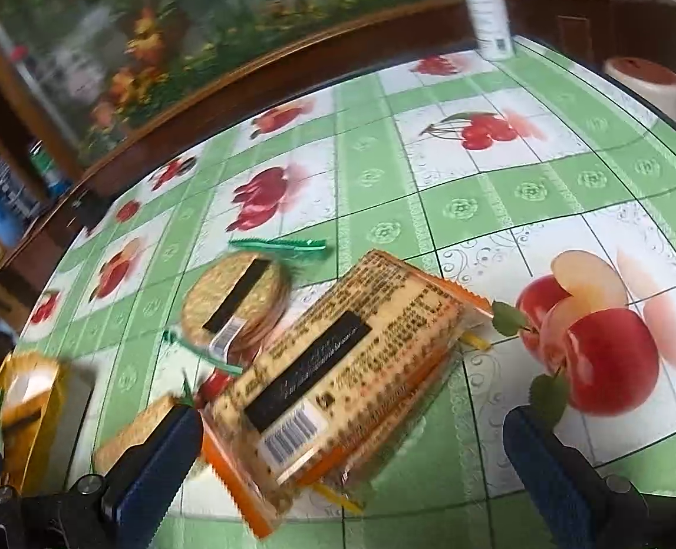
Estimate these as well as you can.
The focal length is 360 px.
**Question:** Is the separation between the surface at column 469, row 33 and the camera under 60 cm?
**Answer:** No.

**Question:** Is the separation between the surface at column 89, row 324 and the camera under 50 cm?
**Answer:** Yes.

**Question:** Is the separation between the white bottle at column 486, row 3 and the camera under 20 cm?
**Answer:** No.

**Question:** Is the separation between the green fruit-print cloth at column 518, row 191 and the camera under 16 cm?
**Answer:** No.

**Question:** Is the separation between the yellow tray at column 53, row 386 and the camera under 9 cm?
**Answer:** No.

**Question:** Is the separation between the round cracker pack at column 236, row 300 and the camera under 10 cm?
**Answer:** No.

